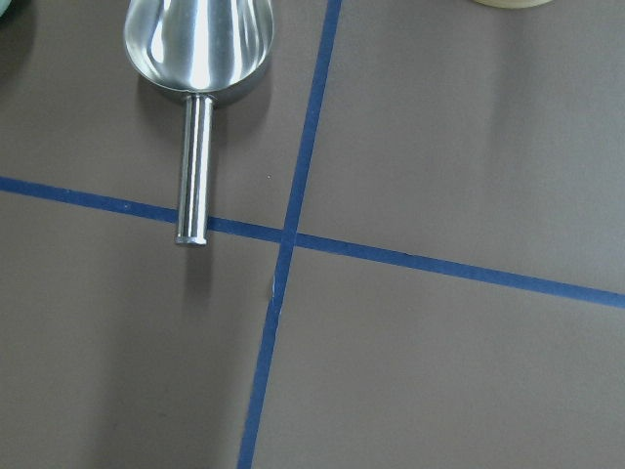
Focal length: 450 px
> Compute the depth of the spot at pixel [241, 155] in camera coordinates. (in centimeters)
32.9 cm
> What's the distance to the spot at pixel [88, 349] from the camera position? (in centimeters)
31.5 cm
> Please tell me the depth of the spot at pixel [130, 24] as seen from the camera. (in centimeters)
29.6 cm
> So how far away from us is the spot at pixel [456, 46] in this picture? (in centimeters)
34.2 cm
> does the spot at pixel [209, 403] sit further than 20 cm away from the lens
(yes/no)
yes
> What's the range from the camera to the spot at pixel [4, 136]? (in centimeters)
32.3 cm
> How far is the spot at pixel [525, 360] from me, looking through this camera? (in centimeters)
32.7 cm
